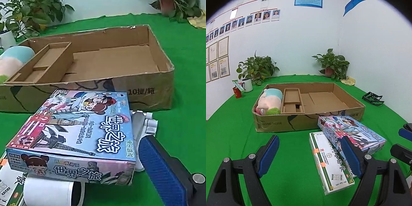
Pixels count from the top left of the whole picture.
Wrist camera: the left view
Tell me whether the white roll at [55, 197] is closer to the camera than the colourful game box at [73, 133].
Yes
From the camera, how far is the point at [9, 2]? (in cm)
128.9 cm
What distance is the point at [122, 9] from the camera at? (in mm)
1260 mm
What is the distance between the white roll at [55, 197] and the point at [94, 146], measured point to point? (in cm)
6.6 cm
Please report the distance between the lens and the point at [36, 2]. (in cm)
105.2 cm
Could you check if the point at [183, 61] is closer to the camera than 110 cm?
Yes
